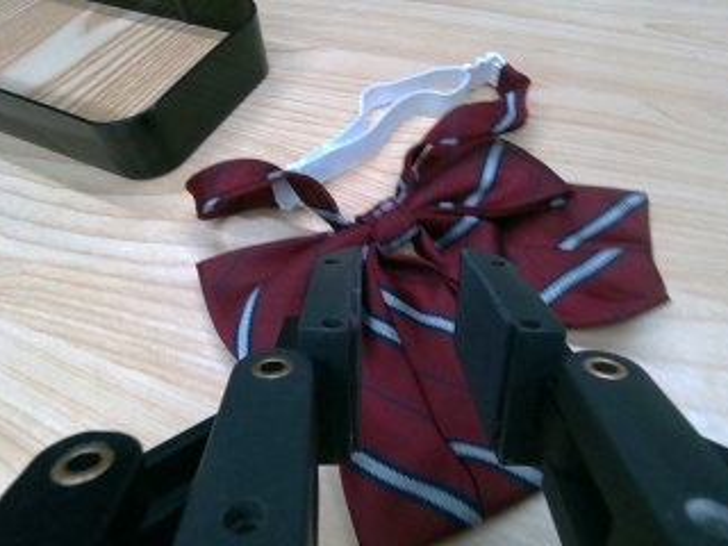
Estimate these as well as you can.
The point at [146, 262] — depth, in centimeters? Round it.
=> roughly 18 centimeters
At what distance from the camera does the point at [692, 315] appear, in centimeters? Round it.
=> roughly 15 centimeters
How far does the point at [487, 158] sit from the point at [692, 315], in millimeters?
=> roughly 84 millimeters
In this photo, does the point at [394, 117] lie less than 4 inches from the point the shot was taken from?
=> no
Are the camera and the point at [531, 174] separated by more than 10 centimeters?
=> yes
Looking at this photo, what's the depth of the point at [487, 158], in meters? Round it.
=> roughly 0.18 meters
